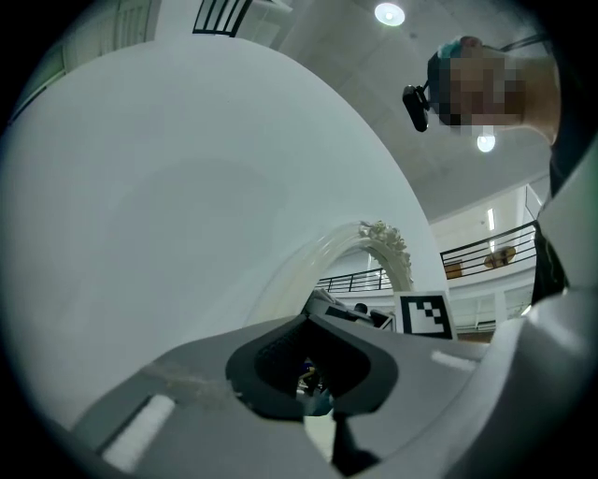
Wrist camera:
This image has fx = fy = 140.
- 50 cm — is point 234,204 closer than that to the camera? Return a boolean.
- True
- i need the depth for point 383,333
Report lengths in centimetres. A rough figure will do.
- ~7 cm
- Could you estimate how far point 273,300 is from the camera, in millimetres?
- ~169 mm
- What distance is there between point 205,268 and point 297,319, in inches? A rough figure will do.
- ~5 in
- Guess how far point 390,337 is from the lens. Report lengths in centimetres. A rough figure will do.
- ~6 cm
